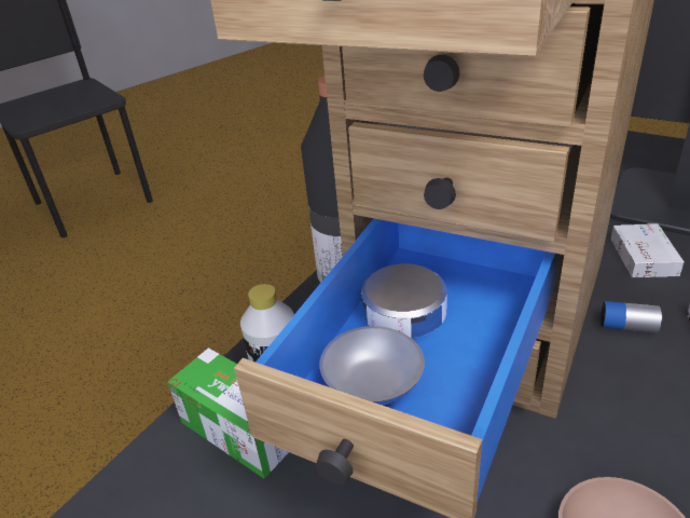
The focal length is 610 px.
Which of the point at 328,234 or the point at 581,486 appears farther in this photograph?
the point at 328,234

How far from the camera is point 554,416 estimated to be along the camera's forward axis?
663 mm

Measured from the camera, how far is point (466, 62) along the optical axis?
1.571 feet

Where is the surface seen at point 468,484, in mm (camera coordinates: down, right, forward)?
(151, 83, 414)

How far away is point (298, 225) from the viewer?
92.40 inches

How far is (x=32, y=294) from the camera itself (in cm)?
211.4

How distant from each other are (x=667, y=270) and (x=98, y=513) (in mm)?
760

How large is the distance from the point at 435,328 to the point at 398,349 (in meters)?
0.053

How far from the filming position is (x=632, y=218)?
94.5 cm

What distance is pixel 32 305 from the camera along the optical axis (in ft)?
6.751

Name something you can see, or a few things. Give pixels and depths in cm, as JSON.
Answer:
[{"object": "bowl", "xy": [372, 364], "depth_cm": 56.9}, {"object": "can", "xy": [404, 299], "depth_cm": 59.4}]

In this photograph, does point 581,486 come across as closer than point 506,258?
Yes

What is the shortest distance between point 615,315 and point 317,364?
0.391m

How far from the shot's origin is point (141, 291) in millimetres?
2075

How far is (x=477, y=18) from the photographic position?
0.980ft

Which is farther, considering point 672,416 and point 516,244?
point 672,416

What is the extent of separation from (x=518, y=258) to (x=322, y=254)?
247mm

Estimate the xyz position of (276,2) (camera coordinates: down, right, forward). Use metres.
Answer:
(-0.145, -0.039, 0.342)
